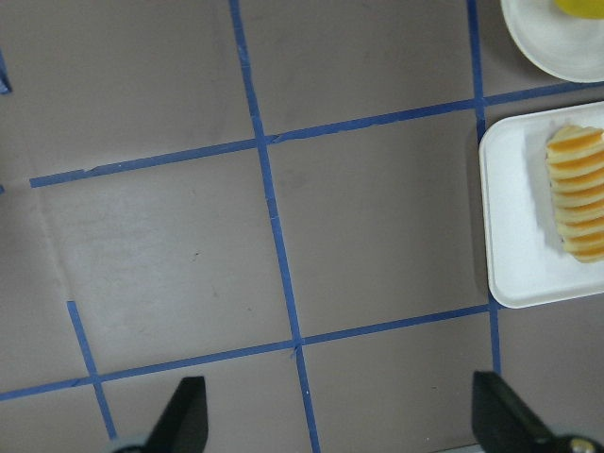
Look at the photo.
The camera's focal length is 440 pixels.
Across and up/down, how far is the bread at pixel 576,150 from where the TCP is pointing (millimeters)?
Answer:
right by 267 millimeters, then up by 103 millimeters
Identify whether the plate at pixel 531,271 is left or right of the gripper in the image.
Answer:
right
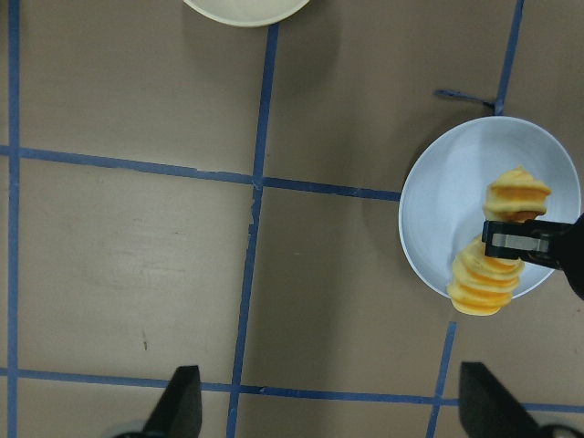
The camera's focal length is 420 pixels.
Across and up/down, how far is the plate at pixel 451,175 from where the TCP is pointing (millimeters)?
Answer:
right by 153 millimeters, then up by 72 millimeters
